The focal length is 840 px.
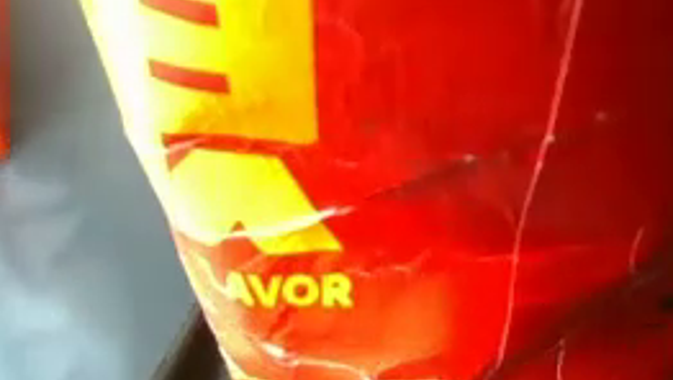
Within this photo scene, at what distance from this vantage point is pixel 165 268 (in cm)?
25.2

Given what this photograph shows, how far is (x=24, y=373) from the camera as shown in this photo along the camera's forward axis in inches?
8.97

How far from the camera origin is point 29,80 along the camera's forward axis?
31.4cm

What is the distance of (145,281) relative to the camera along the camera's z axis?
249mm

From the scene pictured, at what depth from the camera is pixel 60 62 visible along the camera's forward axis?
1.053 feet

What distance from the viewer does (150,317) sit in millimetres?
240

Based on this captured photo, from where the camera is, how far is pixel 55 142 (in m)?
0.290

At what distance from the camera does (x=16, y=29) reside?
335mm
